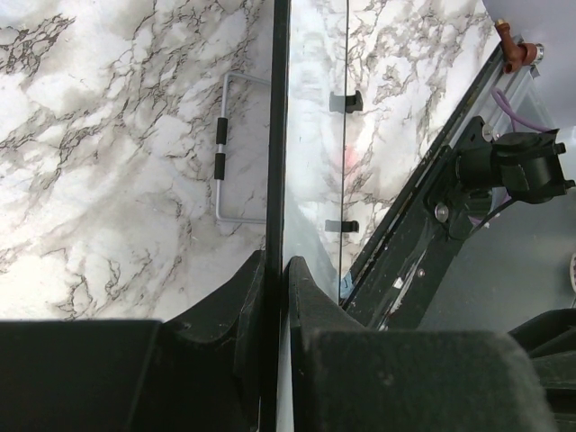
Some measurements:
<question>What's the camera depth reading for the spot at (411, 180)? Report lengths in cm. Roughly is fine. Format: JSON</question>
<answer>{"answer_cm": 51}</answer>
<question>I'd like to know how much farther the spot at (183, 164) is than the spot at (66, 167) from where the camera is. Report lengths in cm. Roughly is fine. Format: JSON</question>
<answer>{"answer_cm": 5}</answer>
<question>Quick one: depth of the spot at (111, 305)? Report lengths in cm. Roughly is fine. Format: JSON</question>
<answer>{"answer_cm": 31}</answer>
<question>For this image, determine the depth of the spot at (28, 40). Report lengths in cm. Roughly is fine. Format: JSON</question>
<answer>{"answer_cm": 28}</answer>
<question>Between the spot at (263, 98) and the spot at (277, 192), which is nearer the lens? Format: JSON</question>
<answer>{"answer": "spot at (277, 192)"}</answer>
